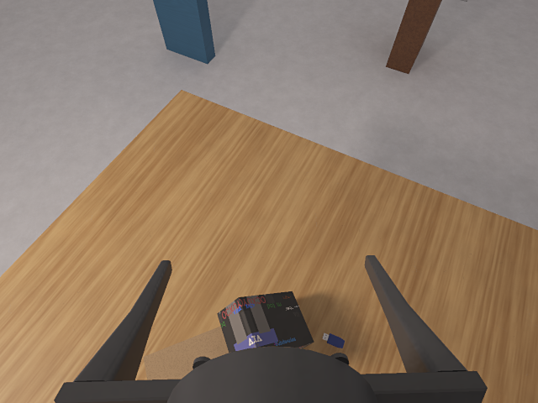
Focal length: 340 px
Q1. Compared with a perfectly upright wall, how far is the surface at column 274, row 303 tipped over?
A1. 48°

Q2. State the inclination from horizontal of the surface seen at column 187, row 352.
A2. 0°

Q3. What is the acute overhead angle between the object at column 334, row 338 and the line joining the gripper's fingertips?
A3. 24°

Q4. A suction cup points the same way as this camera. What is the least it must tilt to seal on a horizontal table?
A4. 31°

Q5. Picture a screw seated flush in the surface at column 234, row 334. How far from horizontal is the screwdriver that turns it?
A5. 42°

